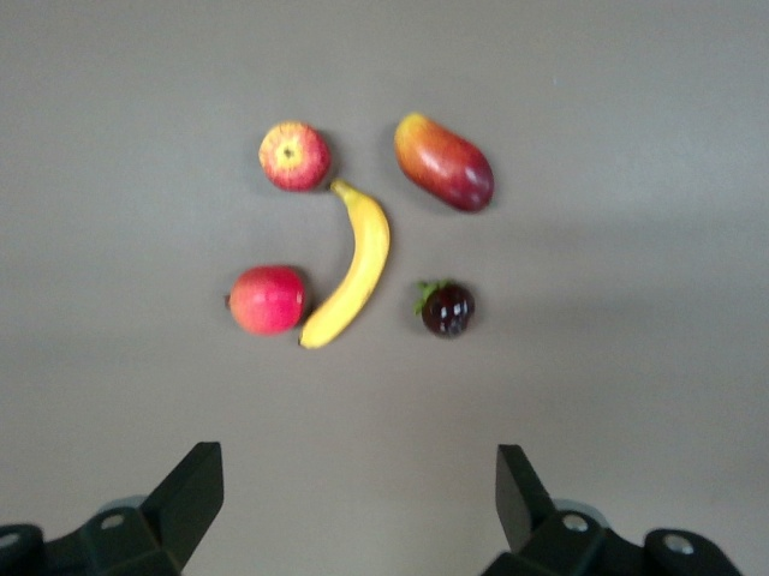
(1) Is the red apple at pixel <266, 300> narrow enough to grasp if the fingers open to 0.049 m? Format: JSON
Solution: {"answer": false}
(2) With respect to the banana at pixel <334, 315>, what is the relative position of the red apple at pixel <266, 300> along the camera's left/right, up/down and forward/back axes? Give it in metres. Count right and down and forward as positive. Format: JSON
Solution: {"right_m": -0.068, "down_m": -0.016, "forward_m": -0.029}
